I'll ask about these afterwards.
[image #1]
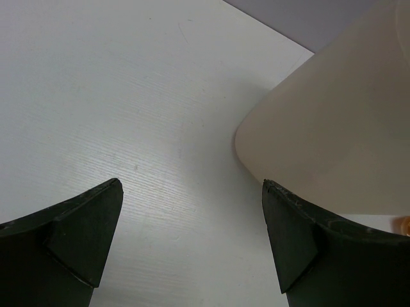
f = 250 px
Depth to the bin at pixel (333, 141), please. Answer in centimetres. 24.2 centimeters
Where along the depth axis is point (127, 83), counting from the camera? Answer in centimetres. 35.2 centimeters
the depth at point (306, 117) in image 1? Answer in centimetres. 24.9 centimeters
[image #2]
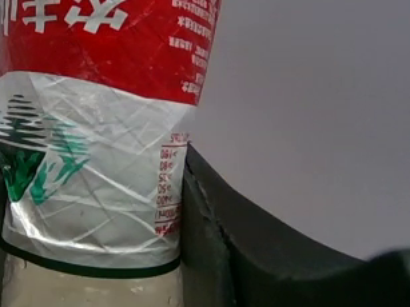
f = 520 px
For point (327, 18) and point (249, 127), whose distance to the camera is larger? point (249, 127)
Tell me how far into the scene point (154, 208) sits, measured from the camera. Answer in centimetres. 11.1 centimeters
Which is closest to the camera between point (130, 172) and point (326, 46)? point (130, 172)
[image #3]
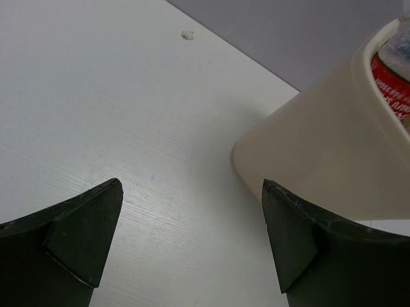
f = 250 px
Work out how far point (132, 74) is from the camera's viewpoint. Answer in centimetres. 42.6 centimeters
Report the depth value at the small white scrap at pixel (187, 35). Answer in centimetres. 50.6 centimeters
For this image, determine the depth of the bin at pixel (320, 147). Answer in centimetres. 28.9 centimeters
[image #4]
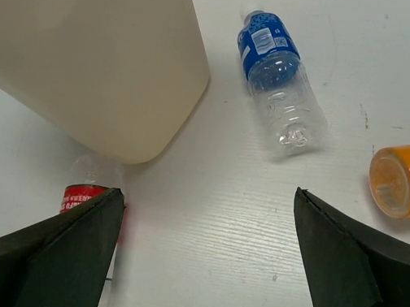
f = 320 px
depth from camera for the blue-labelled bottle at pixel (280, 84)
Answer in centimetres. 36.8 centimeters
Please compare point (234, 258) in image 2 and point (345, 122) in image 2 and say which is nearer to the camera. point (234, 258) in image 2
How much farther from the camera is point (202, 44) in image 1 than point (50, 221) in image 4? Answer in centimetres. 31.4 centimeters
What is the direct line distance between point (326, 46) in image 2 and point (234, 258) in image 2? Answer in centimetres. 35.7 centimeters
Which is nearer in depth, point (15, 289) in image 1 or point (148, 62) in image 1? point (15, 289) in image 1
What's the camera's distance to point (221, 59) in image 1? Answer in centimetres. 42.6 centimeters
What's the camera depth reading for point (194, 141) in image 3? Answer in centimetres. 43.6 centimeters
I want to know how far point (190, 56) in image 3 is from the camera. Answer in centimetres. 49.2 centimeters
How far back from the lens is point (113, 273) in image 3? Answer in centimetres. 32.4 centimeters
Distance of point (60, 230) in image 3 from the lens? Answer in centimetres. 8.5 centimeters
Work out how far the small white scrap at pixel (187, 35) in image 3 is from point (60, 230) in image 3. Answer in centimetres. 50.0 centimeters
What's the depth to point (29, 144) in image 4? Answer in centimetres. 45.2 centimeters
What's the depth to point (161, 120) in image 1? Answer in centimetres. 35.7 centimeters
